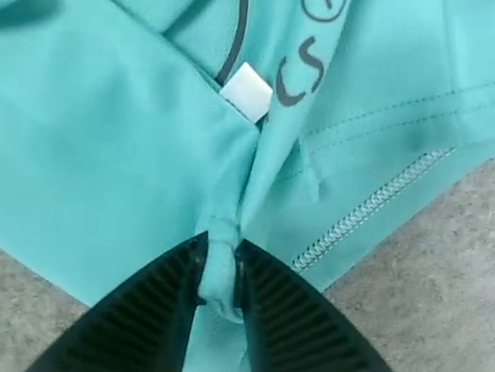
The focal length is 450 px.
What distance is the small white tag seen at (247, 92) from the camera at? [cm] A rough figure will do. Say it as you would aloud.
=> thirteen centimetres
